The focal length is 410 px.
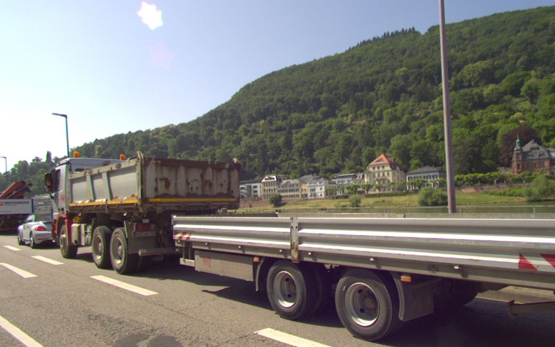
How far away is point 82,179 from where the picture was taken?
1135 centimetres

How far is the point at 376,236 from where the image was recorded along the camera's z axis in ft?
13.8

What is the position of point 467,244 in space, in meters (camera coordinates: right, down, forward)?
(1.67, 0.60, 3.50)

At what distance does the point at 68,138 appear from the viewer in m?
26.5

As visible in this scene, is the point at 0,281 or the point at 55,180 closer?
the point at 0,281

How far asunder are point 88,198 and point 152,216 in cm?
294

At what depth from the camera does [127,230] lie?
30.2ft

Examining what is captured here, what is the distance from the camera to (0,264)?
1234 centimetres

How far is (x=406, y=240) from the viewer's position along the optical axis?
12.9 feet

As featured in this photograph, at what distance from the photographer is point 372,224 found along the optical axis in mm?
7239

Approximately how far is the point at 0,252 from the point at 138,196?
11275 millimetres

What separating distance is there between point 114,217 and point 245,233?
543 cm

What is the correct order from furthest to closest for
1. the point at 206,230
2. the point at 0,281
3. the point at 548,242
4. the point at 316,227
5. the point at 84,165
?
the point at 84,165, the point at 0,281, the point at 316,227, the point at 206,230, the point at 548,242

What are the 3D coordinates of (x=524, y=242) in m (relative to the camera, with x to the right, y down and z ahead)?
(1.97, 0.53, 3.16)

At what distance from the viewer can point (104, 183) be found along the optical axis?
1011cm

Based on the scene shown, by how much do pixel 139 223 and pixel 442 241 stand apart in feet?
24.3

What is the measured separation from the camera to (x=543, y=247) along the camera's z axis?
306 centimetres

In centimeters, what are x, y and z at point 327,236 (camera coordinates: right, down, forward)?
(65, 79, 523)

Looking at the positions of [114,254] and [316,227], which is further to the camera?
[114,254]

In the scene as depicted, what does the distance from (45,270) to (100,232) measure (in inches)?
77.3

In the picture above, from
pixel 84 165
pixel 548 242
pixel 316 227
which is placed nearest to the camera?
pixel 548 242

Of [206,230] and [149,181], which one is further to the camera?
[149,181]

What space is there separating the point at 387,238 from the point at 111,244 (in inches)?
301
